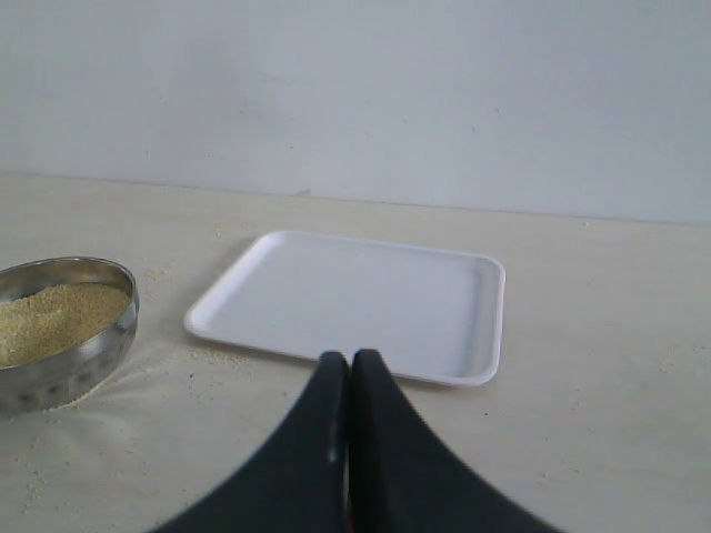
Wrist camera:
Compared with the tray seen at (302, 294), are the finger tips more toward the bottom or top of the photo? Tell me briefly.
The finger tips are closer to the bottom edge than the tray seen at (302, 294).
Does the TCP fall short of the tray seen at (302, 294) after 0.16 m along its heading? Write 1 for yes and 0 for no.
1
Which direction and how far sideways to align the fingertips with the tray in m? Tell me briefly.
Around 0.043 m left.
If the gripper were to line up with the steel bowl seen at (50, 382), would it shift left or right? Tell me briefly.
Left, I think.
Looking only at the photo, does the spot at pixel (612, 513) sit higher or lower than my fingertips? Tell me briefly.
The spot at pixel (612, 513) is lower in the photo.
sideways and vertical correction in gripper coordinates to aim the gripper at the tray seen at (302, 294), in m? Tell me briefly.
Go 0.043 m left and 0.156 m down.
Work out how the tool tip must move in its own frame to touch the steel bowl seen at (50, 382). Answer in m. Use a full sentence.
It's 0.192 m left, 0.136 m down and 0.202 m forward in the gripper's frame.
